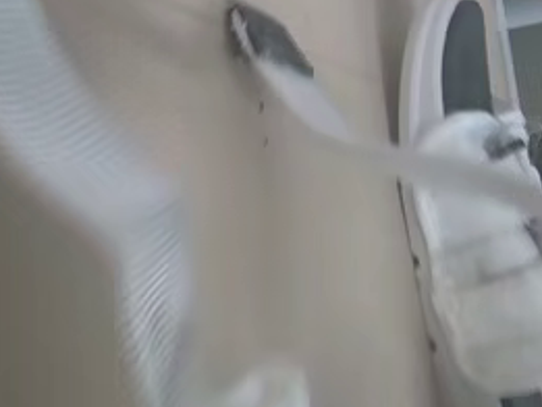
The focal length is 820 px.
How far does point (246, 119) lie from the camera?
0.183 m

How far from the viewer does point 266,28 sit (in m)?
0.174

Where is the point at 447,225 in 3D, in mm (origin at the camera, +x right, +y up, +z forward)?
(62, -7, 299)

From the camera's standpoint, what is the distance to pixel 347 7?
291 mm

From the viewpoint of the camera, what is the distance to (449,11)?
1.033ft

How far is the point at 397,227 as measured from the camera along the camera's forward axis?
0.288 metres

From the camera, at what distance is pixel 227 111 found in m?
0.176

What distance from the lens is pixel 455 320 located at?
31.1 centimetres

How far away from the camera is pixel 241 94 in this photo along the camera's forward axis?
18.5 cm

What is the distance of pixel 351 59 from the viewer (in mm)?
284
